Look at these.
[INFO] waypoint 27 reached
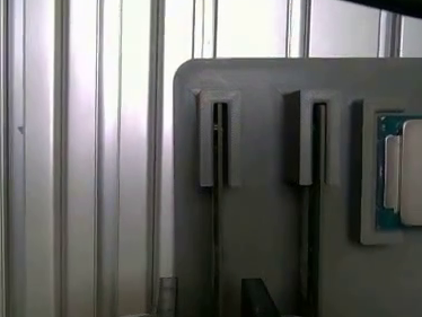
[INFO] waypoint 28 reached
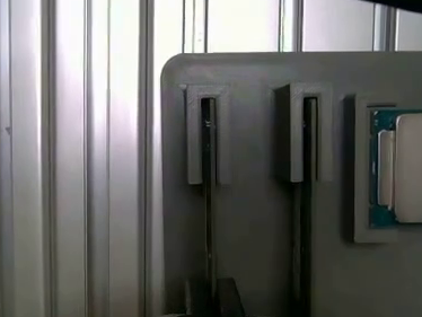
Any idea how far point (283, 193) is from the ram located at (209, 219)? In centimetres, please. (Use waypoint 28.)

The distance from point (283, 193) to the ram located at (209, 219) is 3.3 centimeters.

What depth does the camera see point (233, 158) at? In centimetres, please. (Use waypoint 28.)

The estimated depth of point (233, 158) from the camera is 17.9 centimeters.

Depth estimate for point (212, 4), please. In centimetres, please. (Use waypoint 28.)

The distance from the camera to point (212, 4) is 18.3 centimeters.

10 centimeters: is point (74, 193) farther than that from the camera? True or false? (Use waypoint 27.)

true

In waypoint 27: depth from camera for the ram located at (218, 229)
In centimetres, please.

The camera depth at the ram located at (218, 229) is 18.0 centimeters.

